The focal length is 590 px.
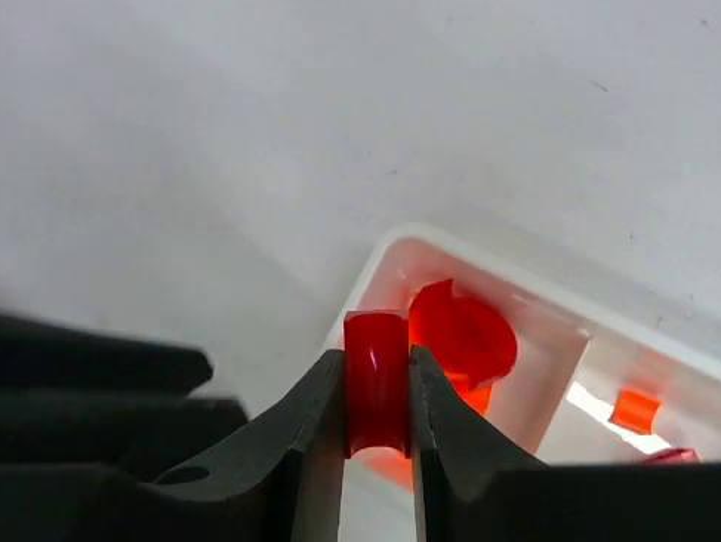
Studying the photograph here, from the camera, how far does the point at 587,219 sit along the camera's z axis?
279 millimetres

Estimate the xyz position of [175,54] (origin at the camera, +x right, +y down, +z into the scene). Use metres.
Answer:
(-0.106, -0.125, 0.346)

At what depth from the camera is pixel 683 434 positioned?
24.3cm

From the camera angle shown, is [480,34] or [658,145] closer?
[658,145]

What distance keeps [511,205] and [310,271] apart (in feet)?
0.35

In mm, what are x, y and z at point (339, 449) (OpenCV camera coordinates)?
(-4, 36, 117)

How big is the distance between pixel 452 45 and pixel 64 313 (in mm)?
251

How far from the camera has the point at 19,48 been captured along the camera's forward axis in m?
0.37

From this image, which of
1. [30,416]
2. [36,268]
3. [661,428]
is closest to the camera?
[30,416]

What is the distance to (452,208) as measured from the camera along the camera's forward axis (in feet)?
0.96

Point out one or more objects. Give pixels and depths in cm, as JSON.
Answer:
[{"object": "red lego", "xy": [376, 403], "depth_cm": 13.3}, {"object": "white tray", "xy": [434, 245], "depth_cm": 22.5}]

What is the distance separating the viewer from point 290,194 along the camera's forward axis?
31.1 cm

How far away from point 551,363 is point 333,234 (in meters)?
0.12

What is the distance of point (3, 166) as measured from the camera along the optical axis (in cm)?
34.8

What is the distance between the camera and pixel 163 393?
0.703 ft

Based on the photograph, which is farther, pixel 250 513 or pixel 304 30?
pixel 304 30

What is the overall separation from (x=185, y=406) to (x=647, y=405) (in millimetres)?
191

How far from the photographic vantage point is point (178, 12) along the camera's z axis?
1.160 feet
